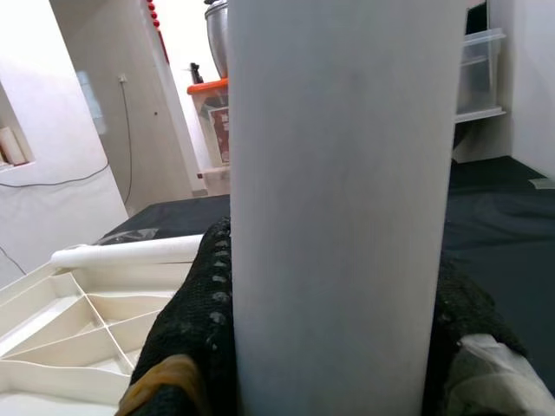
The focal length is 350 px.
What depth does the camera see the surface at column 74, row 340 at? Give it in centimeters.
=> 30.9
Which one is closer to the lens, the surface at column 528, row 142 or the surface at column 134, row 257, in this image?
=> surface at column 134, row 257
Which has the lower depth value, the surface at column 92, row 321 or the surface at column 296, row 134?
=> surface at column 296, row 134
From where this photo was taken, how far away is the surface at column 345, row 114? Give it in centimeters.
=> 5.5
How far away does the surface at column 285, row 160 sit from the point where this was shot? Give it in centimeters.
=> 5.6
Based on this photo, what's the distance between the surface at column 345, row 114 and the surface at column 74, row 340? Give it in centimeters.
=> 34.7
